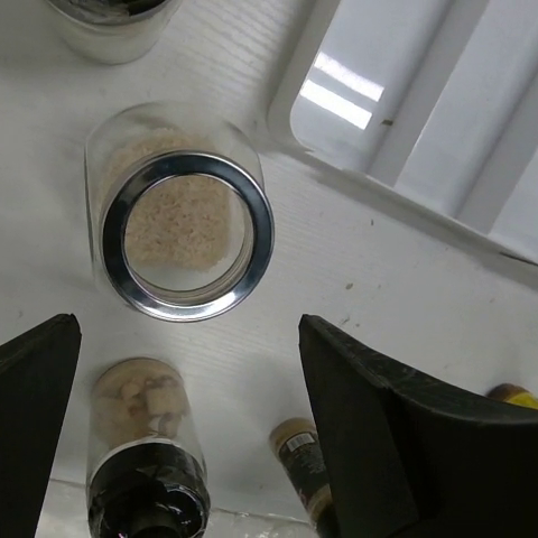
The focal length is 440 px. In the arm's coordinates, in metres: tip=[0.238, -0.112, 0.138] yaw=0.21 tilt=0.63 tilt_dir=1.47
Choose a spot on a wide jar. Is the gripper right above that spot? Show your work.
Wide jar: at (181, 218)
Spot straight below the gripper: (175, 297)
Gap right in the picture ≈ 0.017 m
Gap up in the picture ≈ 0.018 m
Picture right, in the arm's axes = (cos(yaw), sin(yaw)) = (cos(0.21), sin(0.21)) = (0.978, 0.208)
Picture up, in the arm's axes = (-sin(yaw), cos(yaw)) = (-0.208, 0.978)
Move = gap right * picture right + gap up * picture up = 0.017 * (0.978, 0.208) + 0.018 * (-0.208, 0.978) = (0.013, 0.021) m
Target = tip + move = (0.238, -0.112) + (0.013, 0.021) = (0.251, -0.091) m
Distance to move = sqrt(0.013^2 + 0.021^2) = 0.025 m
Lined up (within 0.02 m)? 0.025 >= 0.02, so no
